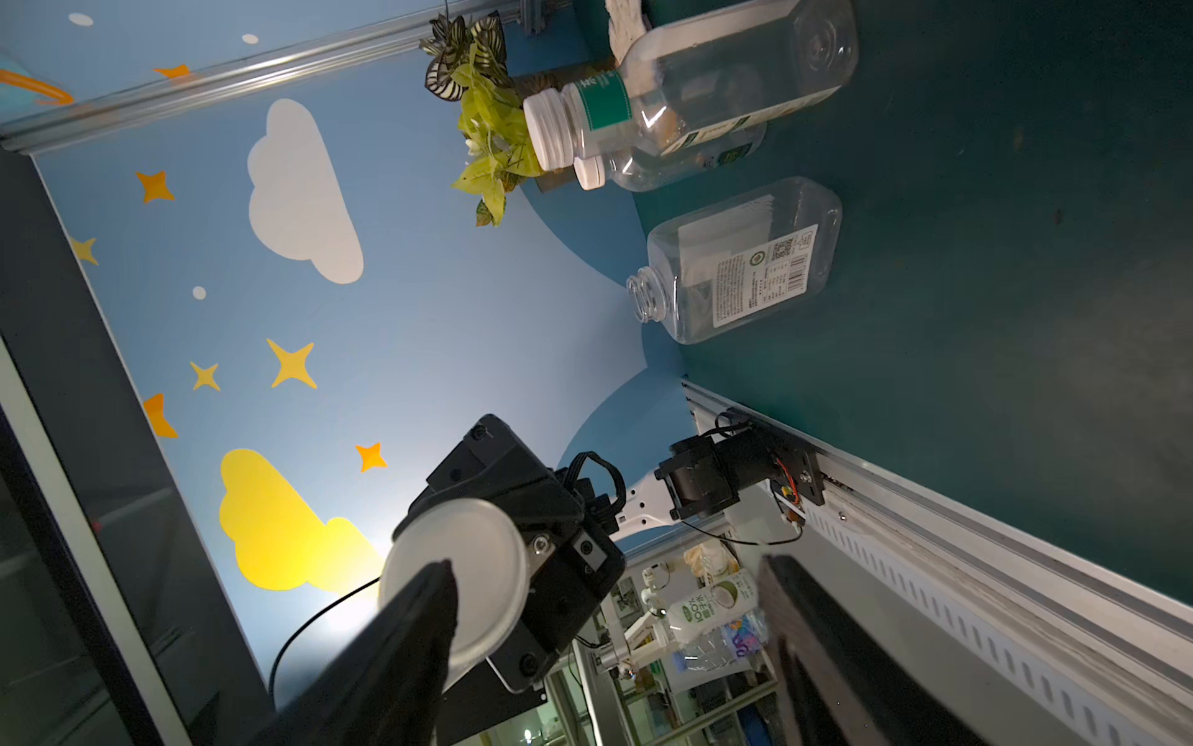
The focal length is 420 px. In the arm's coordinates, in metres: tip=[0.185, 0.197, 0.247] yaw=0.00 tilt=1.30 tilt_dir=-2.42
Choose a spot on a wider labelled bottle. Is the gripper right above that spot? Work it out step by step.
Wider labelled bottle: pixel (744, 266)
Where the gripper would land: right of the picture
Offset right in the picture: about -0.140 m
Offset up in the picture: about -0.155 m
Picture right, in the arm's axes = (cos(yaw), sin(yaw)) = (cos(0.00), sin(0.00)) = (1.000, 0.000)
Picture up, in the arm's axes = (-sin(yaw), cos(yaw)) = (0.000, 1.000)
Move = offset right * picture right + offset up * picture up = -0.140 * (1.000, 0.000) + (-0.155) * (0.000, 1.000) = (-0.140, -0.155) m
Goal = tip + move = (0.185, 0.197) + (-0.140, -0.155) = (0.045, 0.042) m
Length of the move = sqrt((-0.140)^2 + (-0.155)^2) = 0.209 m
Lined up (within 0.02 m)? 0.209 >= 0.02, so no
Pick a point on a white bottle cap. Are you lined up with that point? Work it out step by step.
White bottle cap: pixel (490, 557)
Where the gripper would land: right of the picture
Offset right in the picture: about -0.017 m
Offset up in the picture: about -0.049 m
Picture right, in the arm's axes = (cos(yaw), sin(yaw)) = (cos(0.00), sin(0.00)) = (1.000, 0.000)
Picture up, in the arm's axes = (-sin(yaw), cos(yaw)) = (0.000, 1.000)
Move = offset right * picture right + offset up * picture up = -0.017 * (1.000, 0.000) + (-0.049) * (0.000, 1.000) = (-0.017, -0.049) m
Goal = tip + move = (0.185, 0.197) + (-0.017, -0.049) = (0.168, 0.148) m
Length of the move = sqrt((-0.017)^2 + (-0.049)^2) = 0.052 m
Lined up (within 0.02 m)? 0.052 >= 0.02, so no
